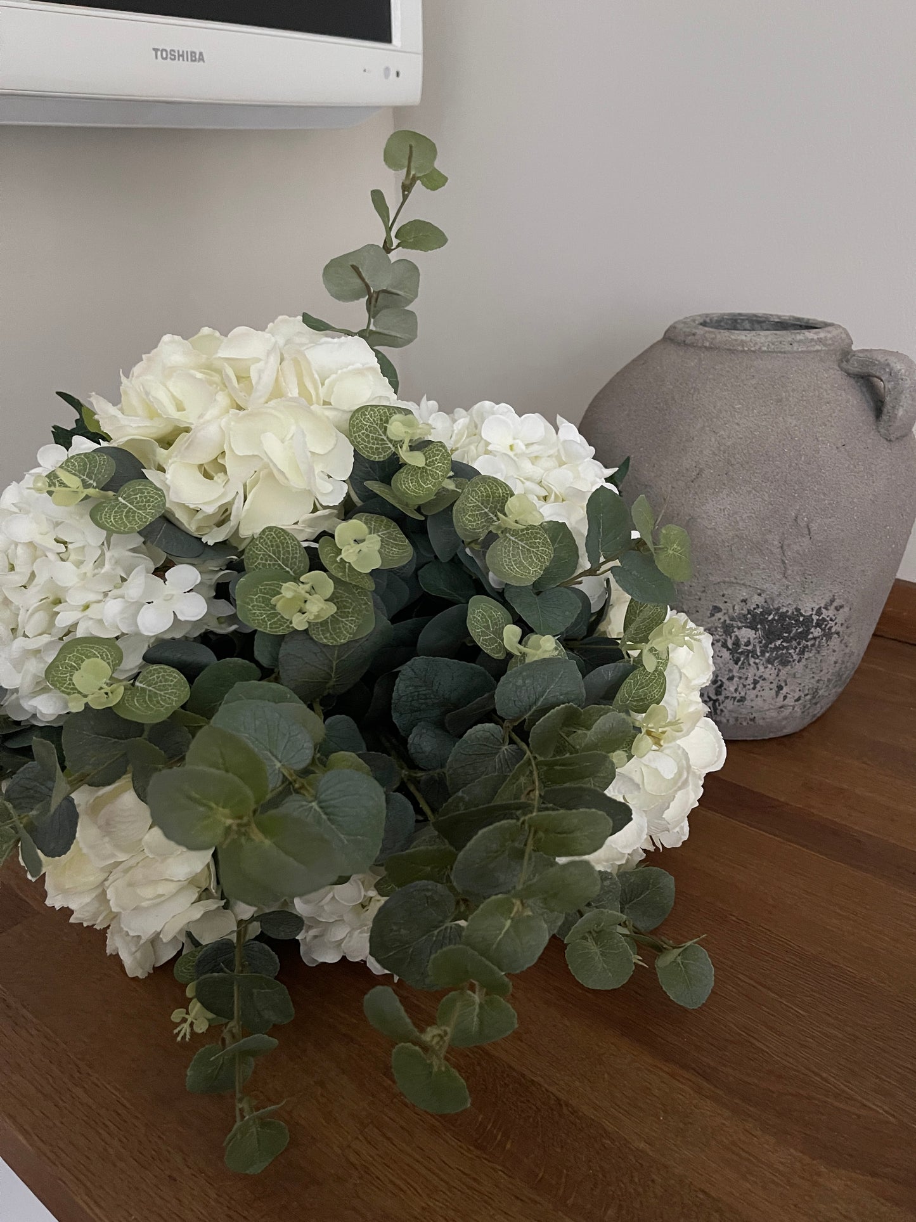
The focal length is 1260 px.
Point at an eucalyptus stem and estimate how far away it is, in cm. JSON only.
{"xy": [237, 1014], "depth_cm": 61.2}
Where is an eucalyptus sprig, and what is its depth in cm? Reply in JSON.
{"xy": [378, 260], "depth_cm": 75.2}
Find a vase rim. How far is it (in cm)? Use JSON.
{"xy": [757, 333], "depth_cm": 89.9}
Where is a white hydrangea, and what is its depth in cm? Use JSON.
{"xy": [248, 425], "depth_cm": 59.7}
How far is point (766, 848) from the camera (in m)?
0.847
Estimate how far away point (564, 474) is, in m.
0.704
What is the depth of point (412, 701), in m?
0.632
